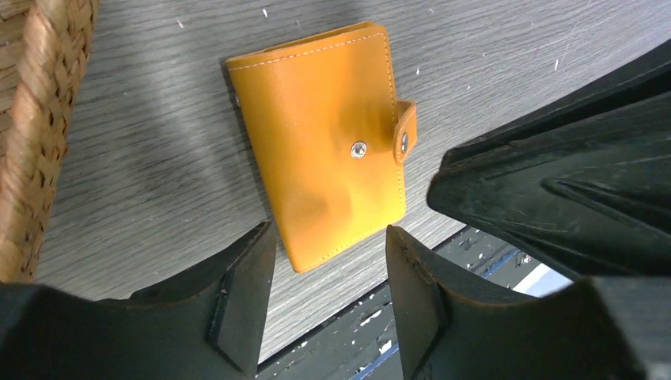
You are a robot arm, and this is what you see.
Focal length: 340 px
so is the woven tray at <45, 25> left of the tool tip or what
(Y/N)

Y.

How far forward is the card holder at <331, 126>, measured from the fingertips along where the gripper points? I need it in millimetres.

Estimated 37 mm.

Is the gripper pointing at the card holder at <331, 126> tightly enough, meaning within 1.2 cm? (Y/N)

N.

